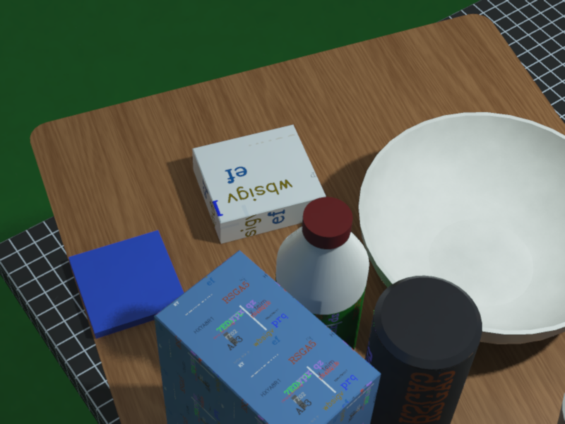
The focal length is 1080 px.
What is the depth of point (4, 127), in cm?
204.2
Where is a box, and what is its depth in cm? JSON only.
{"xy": [256, 182], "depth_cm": 82.6}
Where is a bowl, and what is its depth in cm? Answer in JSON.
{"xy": [474, 217], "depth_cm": 84.2}
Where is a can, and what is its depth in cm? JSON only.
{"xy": [421, 350], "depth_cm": 63.5}
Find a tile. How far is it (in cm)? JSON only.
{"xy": [126, 283], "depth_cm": 79.2}
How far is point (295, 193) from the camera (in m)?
0.82
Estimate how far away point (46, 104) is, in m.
2.08
